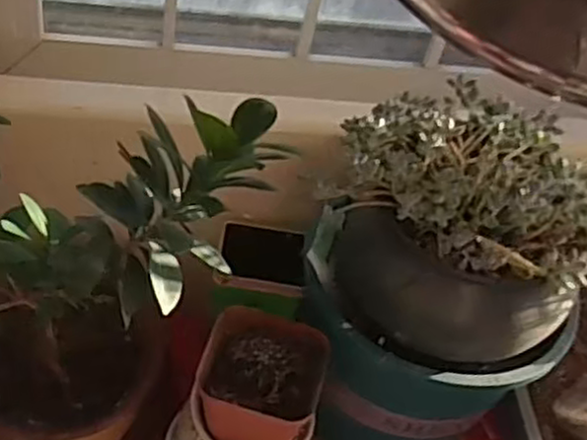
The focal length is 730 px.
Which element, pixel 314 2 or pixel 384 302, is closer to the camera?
pixel 384 302

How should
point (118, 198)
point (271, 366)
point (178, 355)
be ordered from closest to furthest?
1. point (118, 198)
2. point (271, 366)
3. point (178, 355)

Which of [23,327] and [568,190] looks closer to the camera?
[568,190]

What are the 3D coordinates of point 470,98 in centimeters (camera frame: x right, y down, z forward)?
(14.9, -10.5, 65.6)

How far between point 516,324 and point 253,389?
0.690ft

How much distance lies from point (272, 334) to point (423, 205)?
0.183m

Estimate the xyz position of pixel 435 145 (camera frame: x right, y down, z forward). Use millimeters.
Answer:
(101, -54, 549)

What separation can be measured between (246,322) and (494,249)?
223 millimetres

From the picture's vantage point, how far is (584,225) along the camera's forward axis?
0.554 meters

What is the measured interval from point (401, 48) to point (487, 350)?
0.392 m

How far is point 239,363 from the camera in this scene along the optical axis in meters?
0.612

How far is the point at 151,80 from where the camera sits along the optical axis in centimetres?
97.3

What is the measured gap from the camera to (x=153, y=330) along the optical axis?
72.6 cm

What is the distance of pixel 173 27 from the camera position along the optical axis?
2.523 feet

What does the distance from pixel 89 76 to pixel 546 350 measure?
0.677m

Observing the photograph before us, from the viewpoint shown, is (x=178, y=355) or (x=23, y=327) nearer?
(x=23, y=327)

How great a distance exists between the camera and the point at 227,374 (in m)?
0.617

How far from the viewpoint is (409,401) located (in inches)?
26.33

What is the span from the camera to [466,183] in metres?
0.565

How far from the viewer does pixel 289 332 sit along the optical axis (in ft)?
2.089

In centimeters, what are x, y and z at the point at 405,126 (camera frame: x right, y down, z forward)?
(8.6, -7.3, 59.0)

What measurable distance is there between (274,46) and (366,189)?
291mm

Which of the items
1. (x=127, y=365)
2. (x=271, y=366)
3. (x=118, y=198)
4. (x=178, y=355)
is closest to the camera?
(x=118, y=198)
